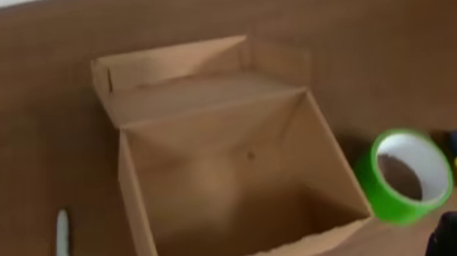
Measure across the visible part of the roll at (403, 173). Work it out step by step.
Actual size ≈ 9.1 cm
Opposite edges: (384, 133), (424, 215)
Size in the image = sqrt((424 - 384)^2 + (215 - 133)^2) = 91 px
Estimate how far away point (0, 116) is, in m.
0.530
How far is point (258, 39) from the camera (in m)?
0.602
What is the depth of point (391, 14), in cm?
71.4
